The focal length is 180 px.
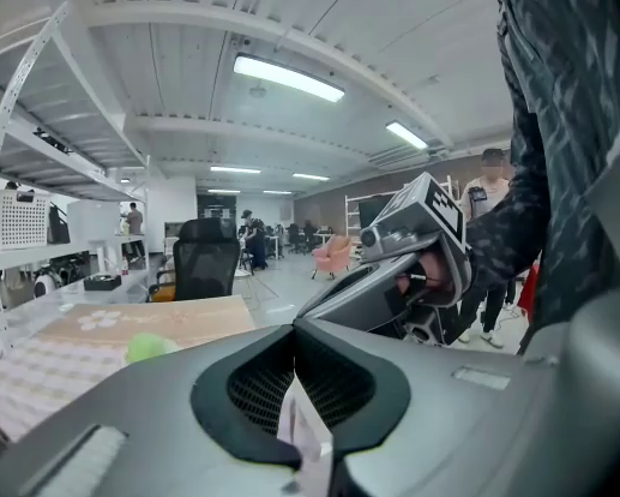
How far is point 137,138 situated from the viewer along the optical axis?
2.201 m

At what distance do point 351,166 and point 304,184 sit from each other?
159.0cm

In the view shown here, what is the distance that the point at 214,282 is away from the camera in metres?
1.105

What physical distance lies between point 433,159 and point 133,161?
5494 millimetres

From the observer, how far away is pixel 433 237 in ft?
0.432

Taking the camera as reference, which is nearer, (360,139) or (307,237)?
(360,139)

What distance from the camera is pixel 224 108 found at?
210.6cm

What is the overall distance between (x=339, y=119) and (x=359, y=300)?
3.524 m

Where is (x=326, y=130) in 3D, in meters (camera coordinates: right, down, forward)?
(0.384, -2.295, 3.112)

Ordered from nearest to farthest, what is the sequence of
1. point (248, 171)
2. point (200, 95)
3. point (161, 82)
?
point (161, 82)
point (200, 95)
point (248, 171)

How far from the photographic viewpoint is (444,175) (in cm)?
343.1

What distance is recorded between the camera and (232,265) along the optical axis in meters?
1.119

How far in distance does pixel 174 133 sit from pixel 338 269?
4.229 metres

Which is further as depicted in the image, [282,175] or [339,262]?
[282,175]

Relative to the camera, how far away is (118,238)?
3.200 ft

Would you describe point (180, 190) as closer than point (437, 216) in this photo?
No

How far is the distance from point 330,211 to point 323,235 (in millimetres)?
839

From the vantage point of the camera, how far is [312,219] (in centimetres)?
589.1

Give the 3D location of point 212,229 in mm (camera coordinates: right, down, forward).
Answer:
(-657, -118, 1110)

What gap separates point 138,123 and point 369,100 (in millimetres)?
3673

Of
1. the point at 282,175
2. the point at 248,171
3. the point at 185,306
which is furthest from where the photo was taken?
the point at 282,175

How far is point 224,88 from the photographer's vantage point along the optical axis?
1663 mm

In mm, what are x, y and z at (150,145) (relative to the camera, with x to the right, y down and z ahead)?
(-3429, -2186, 2631)
